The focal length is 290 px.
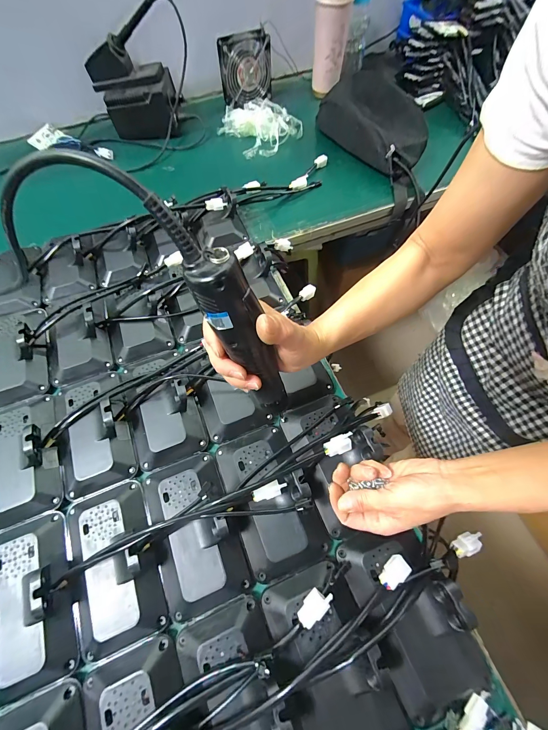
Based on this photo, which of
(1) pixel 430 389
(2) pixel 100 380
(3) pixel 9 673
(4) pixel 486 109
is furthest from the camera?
(1) pixel 430 389

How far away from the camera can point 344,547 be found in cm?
32.5

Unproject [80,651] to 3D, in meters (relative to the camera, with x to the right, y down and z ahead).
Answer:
(-0.199, 0.294, 0.284)

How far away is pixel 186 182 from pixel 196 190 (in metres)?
0.027

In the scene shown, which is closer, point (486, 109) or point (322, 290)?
point (486, 109)

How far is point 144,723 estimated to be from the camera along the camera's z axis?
24.7 cm

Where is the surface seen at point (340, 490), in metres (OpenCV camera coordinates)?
(0.069, 0.134, 0.306)

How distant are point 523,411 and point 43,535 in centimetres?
66.9

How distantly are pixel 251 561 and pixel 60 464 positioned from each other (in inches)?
10.77

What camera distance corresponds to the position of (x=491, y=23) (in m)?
0.693

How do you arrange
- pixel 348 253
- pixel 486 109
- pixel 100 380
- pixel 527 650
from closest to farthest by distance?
1. pixel 486 109
2. pixel 100 380
3. pixel 348 253
4. pixel 527 650

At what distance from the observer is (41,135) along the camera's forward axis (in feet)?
2.373

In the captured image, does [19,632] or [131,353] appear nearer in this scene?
[19,632]

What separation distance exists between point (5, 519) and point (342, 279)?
3.563ft

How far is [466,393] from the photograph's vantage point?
20.52 inches

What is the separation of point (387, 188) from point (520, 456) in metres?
0.556

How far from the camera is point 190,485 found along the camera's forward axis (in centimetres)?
34.1

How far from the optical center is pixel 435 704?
26.0 cm

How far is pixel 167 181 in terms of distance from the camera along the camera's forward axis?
685mm

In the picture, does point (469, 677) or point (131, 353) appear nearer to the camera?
point (469, 677)

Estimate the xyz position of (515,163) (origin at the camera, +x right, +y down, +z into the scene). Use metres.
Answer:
(0.178, -0.149, 0.227)

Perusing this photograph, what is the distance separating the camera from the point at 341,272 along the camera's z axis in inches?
43.05

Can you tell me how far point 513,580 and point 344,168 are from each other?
1.998 m
